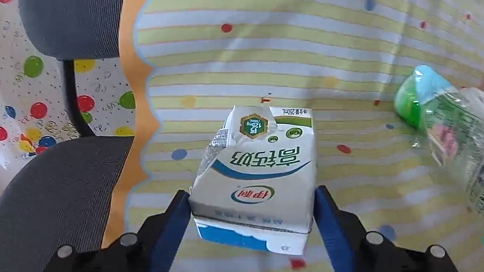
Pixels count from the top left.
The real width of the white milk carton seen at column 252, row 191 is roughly 6.9 cm.
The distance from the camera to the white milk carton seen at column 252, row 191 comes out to 11.7 cm.
